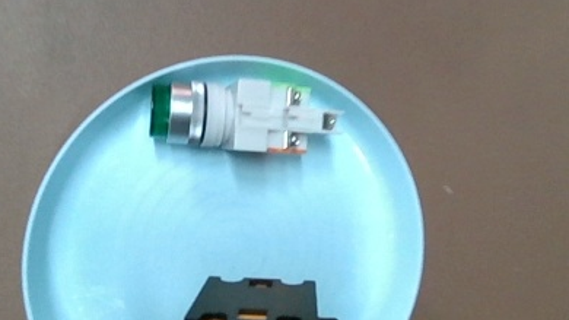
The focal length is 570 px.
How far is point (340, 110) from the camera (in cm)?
27.5
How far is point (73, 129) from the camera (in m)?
0.253
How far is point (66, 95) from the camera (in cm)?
25.1
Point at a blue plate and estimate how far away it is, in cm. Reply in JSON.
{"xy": [137, 219], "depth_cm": 26.1}
